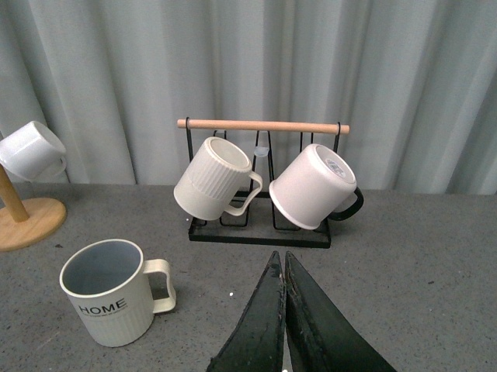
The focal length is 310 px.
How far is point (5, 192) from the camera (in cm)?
49.2
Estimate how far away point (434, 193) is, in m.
0.631
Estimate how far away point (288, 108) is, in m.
0.590
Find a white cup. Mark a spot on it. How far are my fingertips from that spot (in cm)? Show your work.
Where the fingertips would meet: pixel (273, 258), depth ≈ 10.0 cm
White cup: pixel (28, 150), depth ≈ 45.5 cm
Ahead = object depth - fingertip depth = 45.5 - 10.0 = 35.5 cm
Right of the fingertips ≈ -33.6 cm
Down from the fingertips ≈ -8.0 cm
Total distance = √(ahead² + right² + down²) = √(35.5² + (-33.6)² + (-8.0)²) = 49.5 cm
